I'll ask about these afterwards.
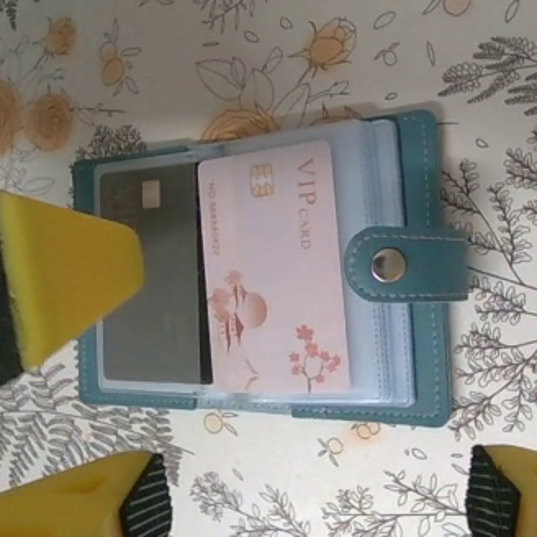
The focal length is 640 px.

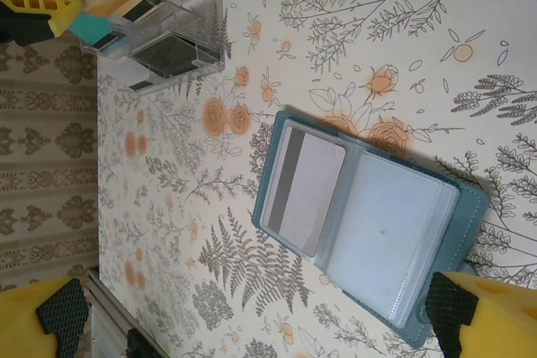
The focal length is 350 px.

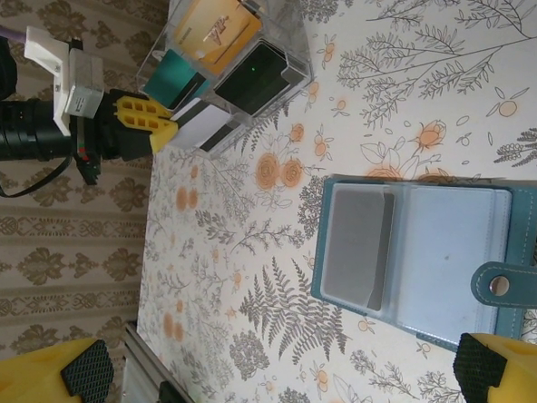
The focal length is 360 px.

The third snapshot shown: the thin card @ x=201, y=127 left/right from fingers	87 millimetres to the left
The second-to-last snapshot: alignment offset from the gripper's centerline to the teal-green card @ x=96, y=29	164 millimetres to the left, then 38 millimetres up
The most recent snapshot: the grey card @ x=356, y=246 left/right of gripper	Right
